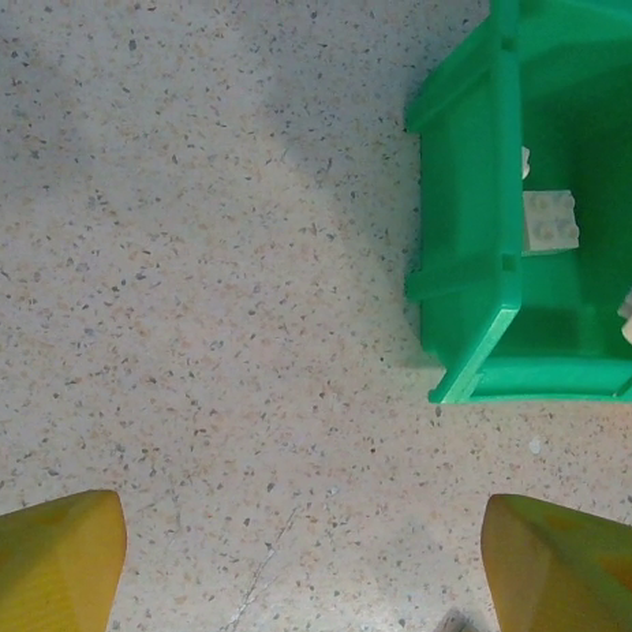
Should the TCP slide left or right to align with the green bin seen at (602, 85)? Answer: right
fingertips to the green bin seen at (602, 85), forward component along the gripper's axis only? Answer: about 243 mm
